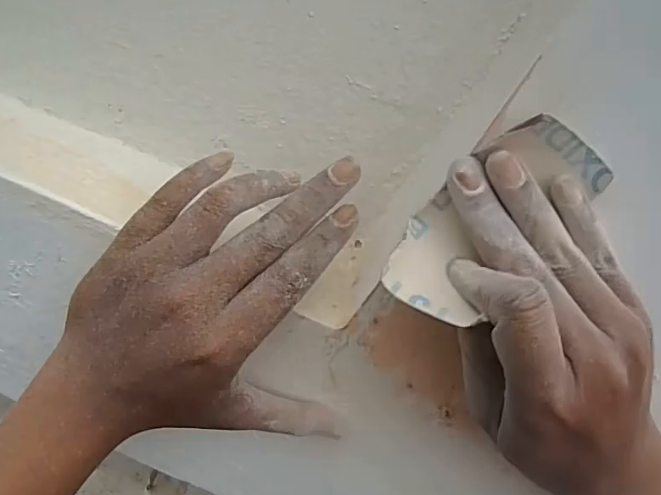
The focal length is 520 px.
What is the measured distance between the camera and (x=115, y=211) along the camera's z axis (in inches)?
8.47

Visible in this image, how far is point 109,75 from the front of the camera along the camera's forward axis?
23.8cm

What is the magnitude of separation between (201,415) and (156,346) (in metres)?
0.043

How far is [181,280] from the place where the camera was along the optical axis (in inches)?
7.57

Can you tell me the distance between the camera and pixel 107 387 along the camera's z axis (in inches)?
7.97

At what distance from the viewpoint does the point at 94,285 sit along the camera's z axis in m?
0.204

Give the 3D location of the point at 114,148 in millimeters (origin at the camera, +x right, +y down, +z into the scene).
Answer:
(-109, -55, 252)

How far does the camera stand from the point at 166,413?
21.0 centimetres

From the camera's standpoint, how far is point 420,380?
0.229 meters

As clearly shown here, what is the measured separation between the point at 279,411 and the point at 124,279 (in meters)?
0.093

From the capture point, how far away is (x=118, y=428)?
0.208 meters

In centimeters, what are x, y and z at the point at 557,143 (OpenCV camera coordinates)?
(7.6, -3.9, 16.4)

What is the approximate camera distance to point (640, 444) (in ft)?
0.553

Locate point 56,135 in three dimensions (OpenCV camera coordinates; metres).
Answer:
(-0.139, -0.065, 0.241)

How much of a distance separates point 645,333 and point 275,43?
0.190 m

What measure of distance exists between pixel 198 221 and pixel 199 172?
0.024m
